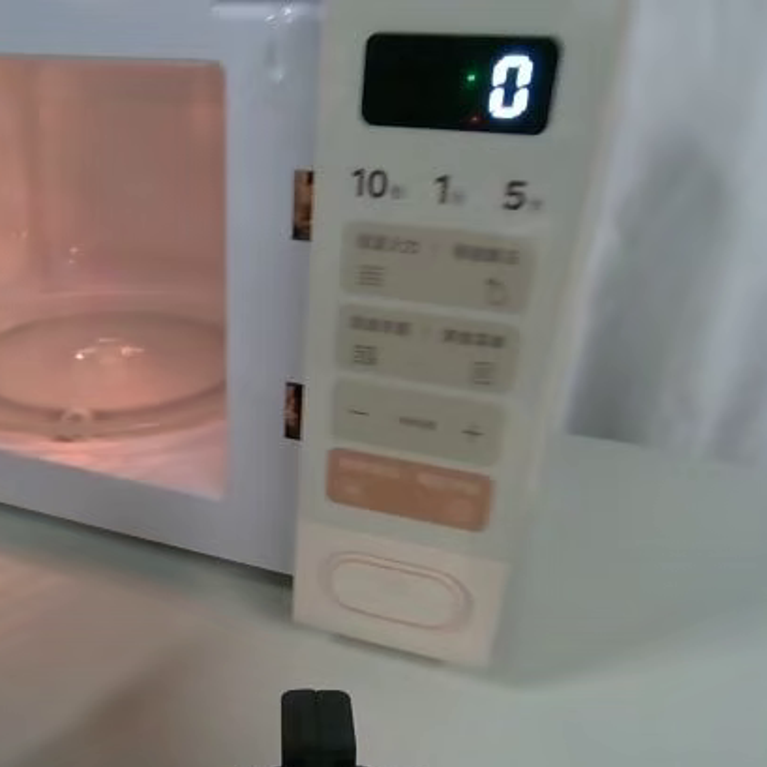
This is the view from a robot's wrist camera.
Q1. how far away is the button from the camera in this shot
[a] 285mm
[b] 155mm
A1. a

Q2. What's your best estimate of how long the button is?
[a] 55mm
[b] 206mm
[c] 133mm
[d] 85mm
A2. a

